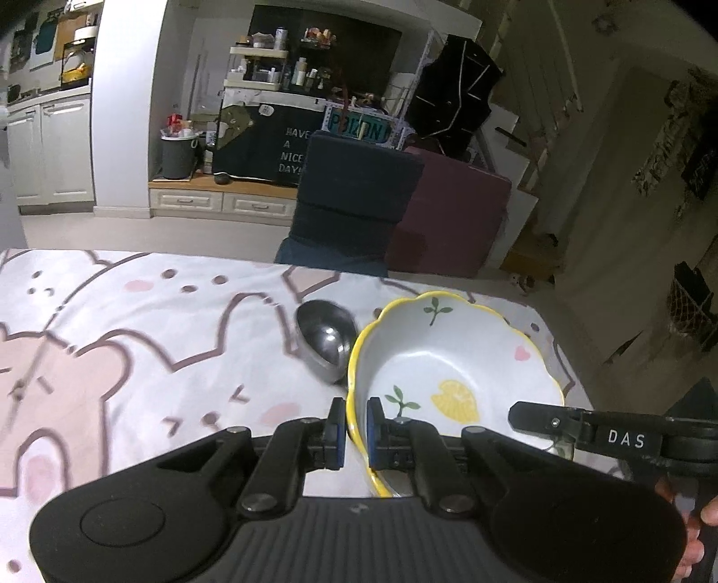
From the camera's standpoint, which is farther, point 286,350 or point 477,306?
point 286,350

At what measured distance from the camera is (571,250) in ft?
8.285

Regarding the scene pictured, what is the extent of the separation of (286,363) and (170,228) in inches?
71.90

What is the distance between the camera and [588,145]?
2.041 m

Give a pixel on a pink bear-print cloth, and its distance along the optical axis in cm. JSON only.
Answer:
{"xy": [135, 341], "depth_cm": 37.3}

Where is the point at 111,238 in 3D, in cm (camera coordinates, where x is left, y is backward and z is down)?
(147.0, -155.5, -53.5)

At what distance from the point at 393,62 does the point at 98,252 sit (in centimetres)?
213.4

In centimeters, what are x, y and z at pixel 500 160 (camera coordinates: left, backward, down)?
(-92.9, -184.4, -108.6)

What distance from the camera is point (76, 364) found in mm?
317

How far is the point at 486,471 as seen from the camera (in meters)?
0.073

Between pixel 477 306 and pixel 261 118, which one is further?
pixel 261 118

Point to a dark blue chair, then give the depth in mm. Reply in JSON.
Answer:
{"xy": [355, 202], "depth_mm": 1108}

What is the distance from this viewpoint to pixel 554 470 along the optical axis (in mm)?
66

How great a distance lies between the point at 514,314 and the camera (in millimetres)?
664

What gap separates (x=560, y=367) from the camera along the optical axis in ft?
1.911

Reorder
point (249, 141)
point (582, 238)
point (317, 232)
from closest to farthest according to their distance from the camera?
point (317, 232), point (249, 141), point (582, 238)

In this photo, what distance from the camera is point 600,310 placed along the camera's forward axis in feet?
7.151

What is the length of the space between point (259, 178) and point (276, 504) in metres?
2.128

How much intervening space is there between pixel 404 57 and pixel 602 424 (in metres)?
2.269
